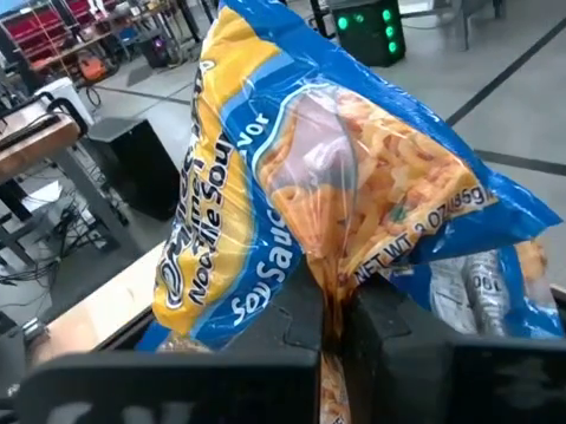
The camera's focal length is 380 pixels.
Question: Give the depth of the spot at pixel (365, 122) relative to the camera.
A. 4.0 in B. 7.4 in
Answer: A.

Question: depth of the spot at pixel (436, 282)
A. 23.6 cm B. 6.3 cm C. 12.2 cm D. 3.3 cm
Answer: C.

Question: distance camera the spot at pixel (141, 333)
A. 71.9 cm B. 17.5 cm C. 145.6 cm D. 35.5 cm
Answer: D.

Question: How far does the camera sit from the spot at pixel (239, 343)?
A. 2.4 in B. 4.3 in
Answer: A.

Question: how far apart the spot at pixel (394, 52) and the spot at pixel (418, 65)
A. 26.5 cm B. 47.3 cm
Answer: A.

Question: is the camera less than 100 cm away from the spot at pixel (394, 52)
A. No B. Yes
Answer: A.

